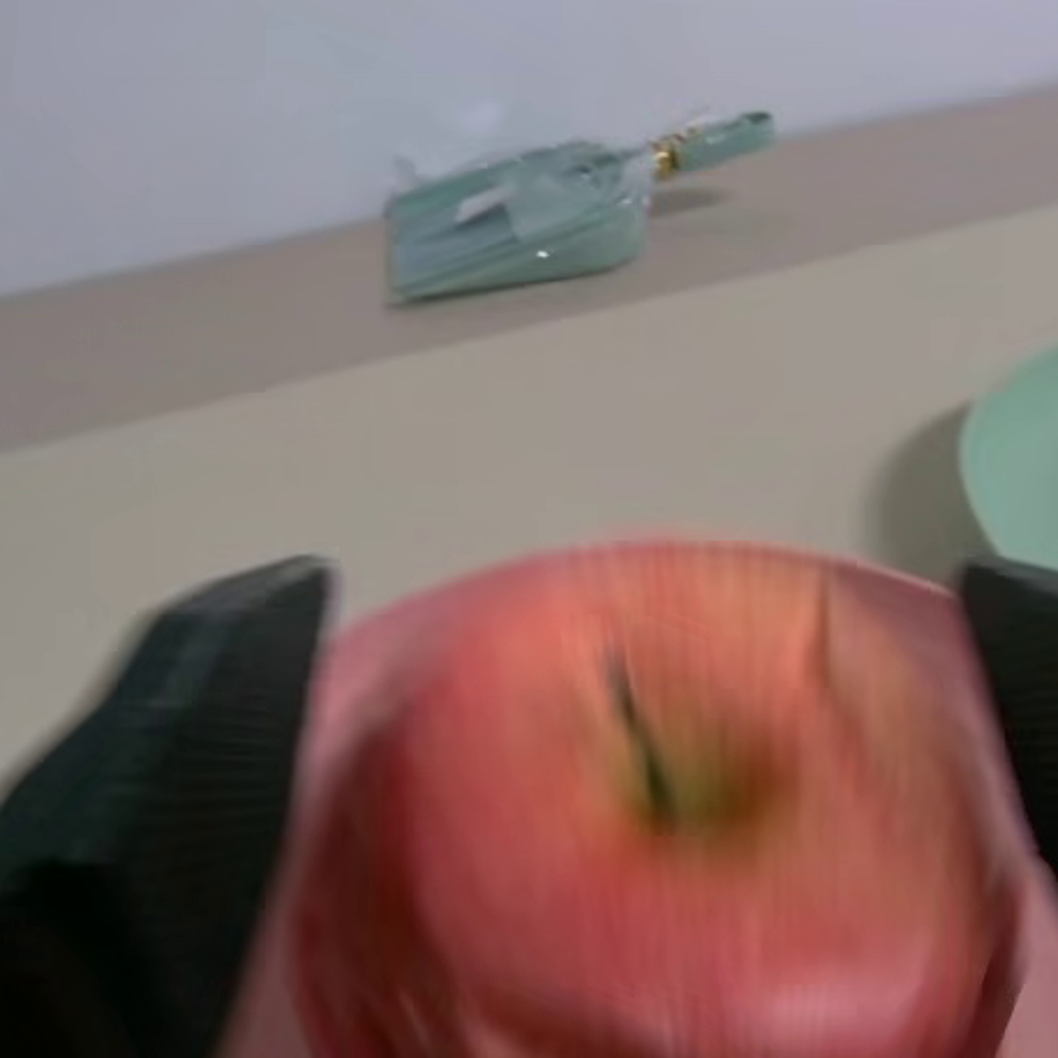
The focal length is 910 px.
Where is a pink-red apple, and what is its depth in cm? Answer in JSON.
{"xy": [657, 814], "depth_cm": 8.1}
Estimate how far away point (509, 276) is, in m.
0.42
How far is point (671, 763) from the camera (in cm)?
8.4
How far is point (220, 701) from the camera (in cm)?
7.3
